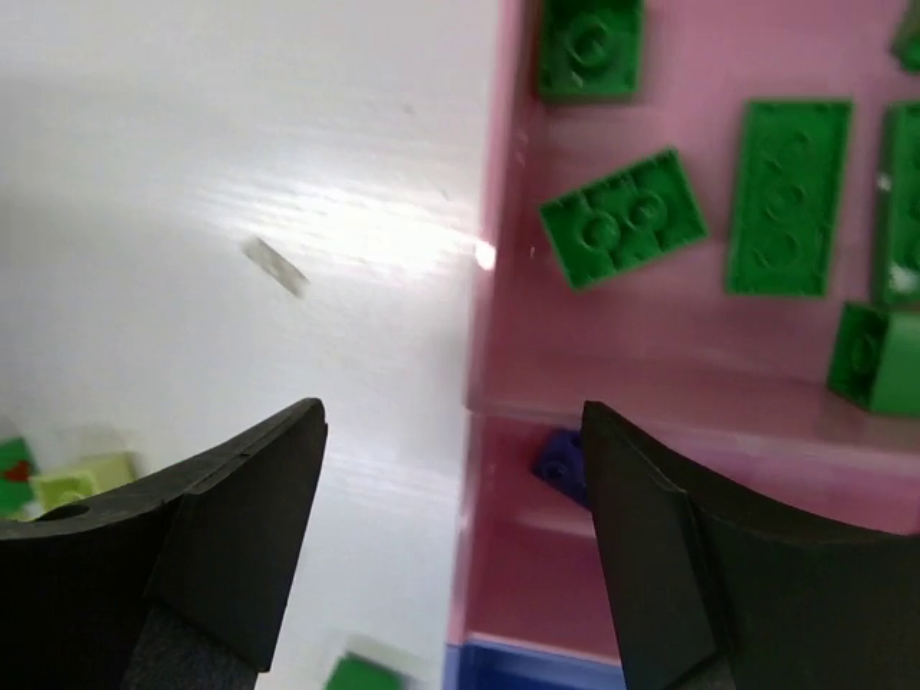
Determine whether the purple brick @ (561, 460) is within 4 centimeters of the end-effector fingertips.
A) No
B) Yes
A) No

